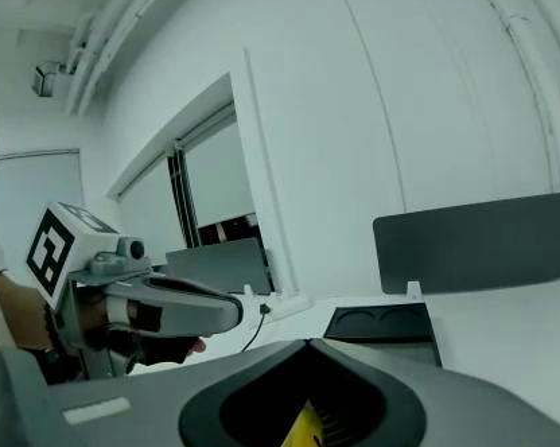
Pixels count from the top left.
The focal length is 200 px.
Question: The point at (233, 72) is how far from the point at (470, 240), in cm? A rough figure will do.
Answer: 110

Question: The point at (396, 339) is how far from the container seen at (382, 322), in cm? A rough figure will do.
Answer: 6

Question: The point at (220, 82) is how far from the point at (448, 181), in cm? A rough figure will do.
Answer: 106

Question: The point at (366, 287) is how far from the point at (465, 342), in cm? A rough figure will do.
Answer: 41

